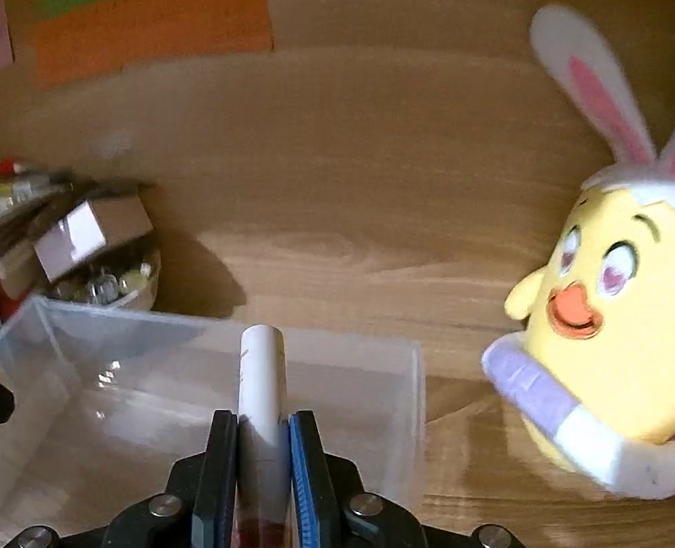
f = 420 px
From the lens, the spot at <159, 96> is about 28 cm away.
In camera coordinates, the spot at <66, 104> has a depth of 28 cm.
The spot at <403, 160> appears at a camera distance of 29 cm.
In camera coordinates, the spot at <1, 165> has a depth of 30 cm.
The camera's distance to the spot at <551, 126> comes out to 25 cm.
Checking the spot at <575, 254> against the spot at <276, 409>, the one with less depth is the spot at <276, 409>.
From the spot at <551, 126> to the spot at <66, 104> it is 38 cm.
